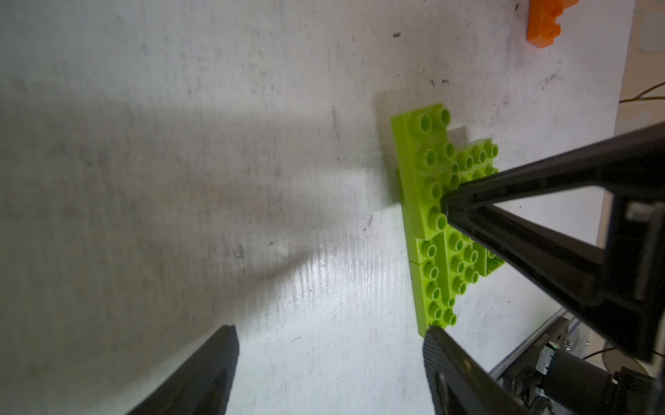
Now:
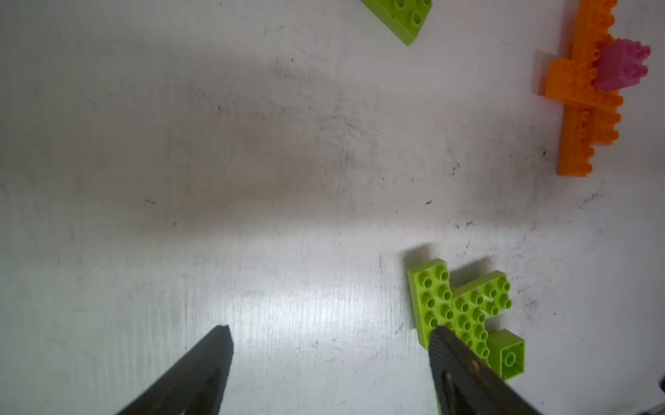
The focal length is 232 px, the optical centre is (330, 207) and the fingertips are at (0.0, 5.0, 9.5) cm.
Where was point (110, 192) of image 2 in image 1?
out of view
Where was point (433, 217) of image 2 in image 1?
[403, 61]
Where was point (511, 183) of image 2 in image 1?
[486, 37]
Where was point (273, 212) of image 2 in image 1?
out of view
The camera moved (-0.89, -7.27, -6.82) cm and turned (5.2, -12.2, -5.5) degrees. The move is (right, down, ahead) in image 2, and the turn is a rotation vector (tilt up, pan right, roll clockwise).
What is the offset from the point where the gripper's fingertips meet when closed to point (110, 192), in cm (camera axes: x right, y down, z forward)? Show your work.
Same point in image 1: out of view, so can't triangulate
Depth by eye ≈ 13.1 cm
Right of the camera = (x - centre x) * depth / focal length = (110 - 330) * 13.1 / 232 = -12.4 cm
Down from the camera = (y - centre y) * depth / focal length = (192 - 207) * 13.1 / 232 = -0.8 cm
From the fingertips = (right, down, depth) - fingertips = (-12.4, -0.8, 13.1) - (0.0, 5.0, 9.5) = (-12.4, -5.8, 3.6) cm
Between the fingers? no
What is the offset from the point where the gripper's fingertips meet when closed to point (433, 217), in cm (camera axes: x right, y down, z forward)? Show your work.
Same point in image 1: (403, 61)
Lens distortion: small
With the camera's turn undone = (403, 61) rotated by (-5.2, 12.2, 5.5) degrees = (470, 86)
Shift in y = 86 - 217 = -131 px
Pixels from centre = 86 - 207 = -121 px
Depth = (focal length * move down - pixels from centre * move ahead) / shift = (232 * (-7.27) - (-121) * (-6.82)) / (-131) = (-1686.64 - 825.22) / (-131) = -2511.86 / (-131) = 19.2 cm
Right of the camera = (x - centre x) * depth / focal length = (433 - 330) * 19.2 / 232 = 8.5 cm
Down from the camera = (y - centre y) * depth / focal length = (217 - 207) * 19.2 / 232 = 0.8 cm
From the fingertips = (right, down, depth) - fingertips = (8.5, 0.8, 19.2) - (0.0, 5.0, 9.5) = (8.5, -4.2, 9.7) cm
Between the fingers? no
